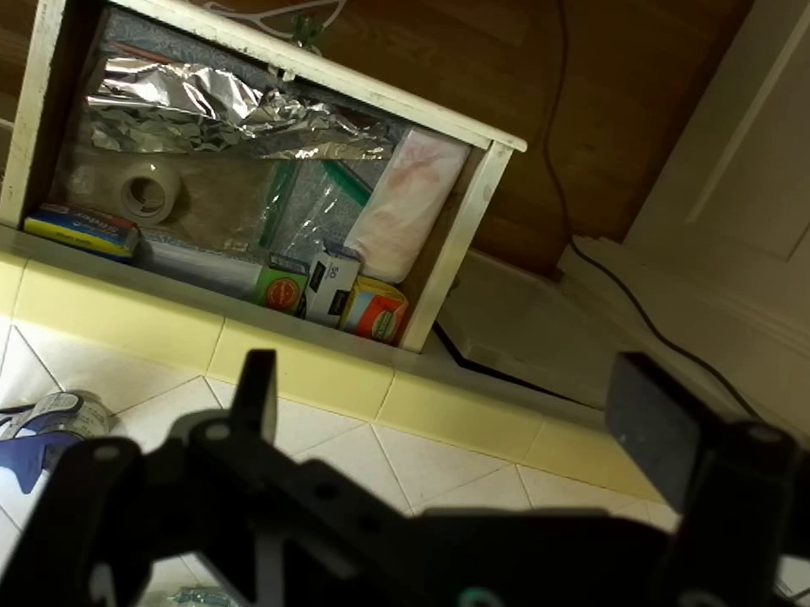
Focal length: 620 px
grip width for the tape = 0.059 m
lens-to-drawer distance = 0.556 m
